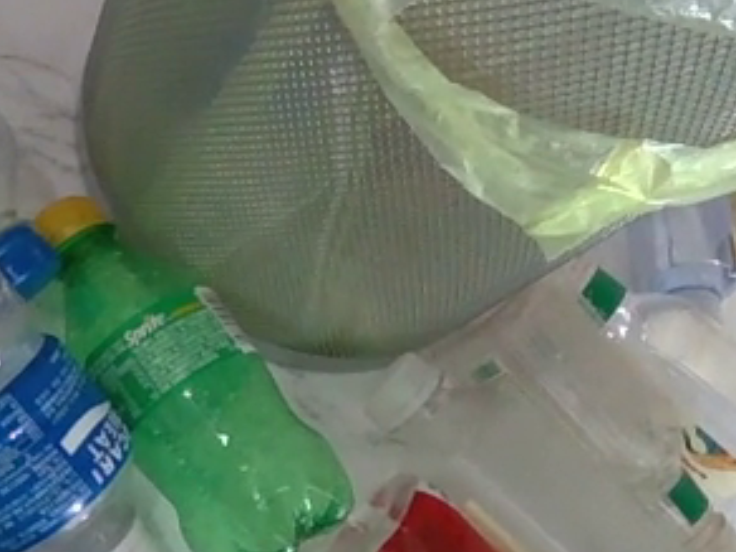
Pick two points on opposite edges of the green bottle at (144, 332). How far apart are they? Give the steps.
True size ≈ 15.8 cm
Edge pixels: (55, 206), (296, 547)
Size in pixels = sqrt((296 - 55)^2 + (547 - 206)^2) = 418 px
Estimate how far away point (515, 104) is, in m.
0.249
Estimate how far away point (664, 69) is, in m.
0.232
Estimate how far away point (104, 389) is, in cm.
34.6
